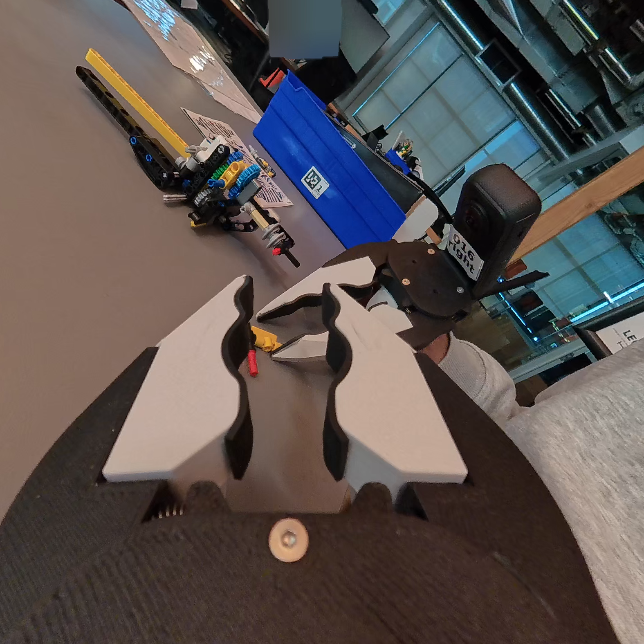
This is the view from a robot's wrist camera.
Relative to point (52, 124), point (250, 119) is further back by 374 millimeters.
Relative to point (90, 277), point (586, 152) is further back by 4041 millimeters.
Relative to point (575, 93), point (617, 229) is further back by 933 millimeters.
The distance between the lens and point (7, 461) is 95 millimeters.
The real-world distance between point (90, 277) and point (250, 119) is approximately 530 millimeters.
